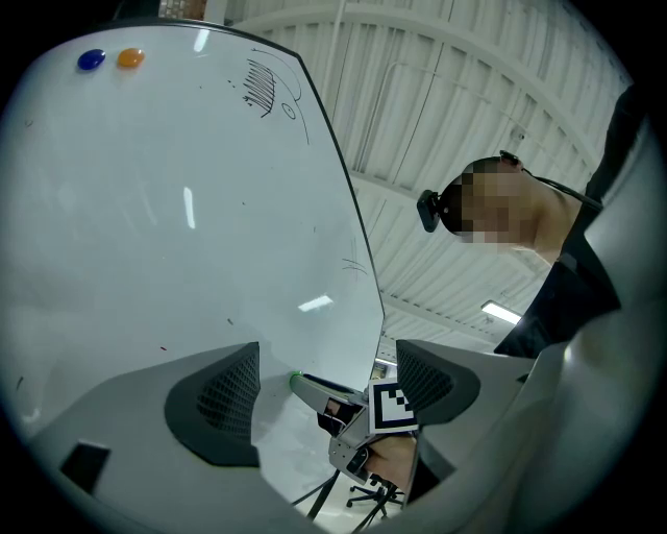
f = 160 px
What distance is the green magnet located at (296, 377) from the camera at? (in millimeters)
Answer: 206 millimeters
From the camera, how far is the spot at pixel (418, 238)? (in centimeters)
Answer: 152.5 centimeters
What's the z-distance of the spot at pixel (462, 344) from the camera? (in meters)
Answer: 2.447 meters
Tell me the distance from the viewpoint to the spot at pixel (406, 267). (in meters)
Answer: 1.864 meters
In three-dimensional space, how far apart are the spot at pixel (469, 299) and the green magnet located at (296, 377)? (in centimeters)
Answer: 250.6 centimeters
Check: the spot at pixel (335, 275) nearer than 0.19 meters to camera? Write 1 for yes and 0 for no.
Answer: 0
